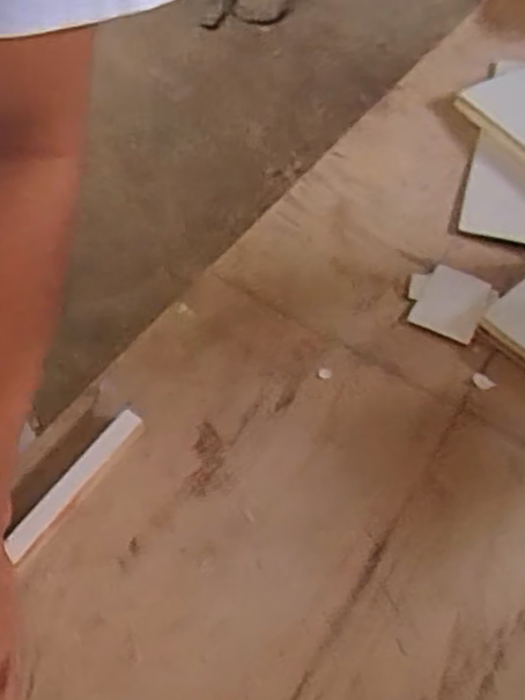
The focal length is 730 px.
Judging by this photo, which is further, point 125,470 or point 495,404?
point 495,404

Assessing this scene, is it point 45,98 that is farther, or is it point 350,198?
point 350,198

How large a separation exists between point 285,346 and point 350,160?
0.267 meters

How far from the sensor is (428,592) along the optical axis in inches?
19.29

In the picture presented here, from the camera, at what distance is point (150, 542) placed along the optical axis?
500mm

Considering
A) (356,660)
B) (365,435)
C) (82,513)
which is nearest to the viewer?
(356,660)

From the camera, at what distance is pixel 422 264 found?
0.687 m

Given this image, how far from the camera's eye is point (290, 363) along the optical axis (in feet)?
1.997

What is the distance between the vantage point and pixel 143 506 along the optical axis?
520mm

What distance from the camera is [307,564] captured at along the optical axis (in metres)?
0.501

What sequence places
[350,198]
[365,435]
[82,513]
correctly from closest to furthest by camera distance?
[82,513] → [365,435] → [350,198]

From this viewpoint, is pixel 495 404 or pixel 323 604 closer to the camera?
pixel 323 604

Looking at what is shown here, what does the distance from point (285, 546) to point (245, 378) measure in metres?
0.149

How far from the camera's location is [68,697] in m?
0.442

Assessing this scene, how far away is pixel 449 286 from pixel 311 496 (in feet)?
0.834

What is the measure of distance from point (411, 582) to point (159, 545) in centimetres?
17.7

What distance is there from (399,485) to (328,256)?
24.9 cm

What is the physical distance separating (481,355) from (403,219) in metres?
0.181

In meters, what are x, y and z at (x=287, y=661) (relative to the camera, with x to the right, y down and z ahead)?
(0.016, 0.199, 0.455)

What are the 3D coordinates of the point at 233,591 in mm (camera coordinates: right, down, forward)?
(-20, 161, 477)

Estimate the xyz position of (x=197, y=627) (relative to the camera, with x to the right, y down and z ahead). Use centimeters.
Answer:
(-4.2, 17.9, 46.1)

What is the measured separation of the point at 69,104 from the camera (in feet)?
1.048

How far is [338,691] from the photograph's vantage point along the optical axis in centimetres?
44.8
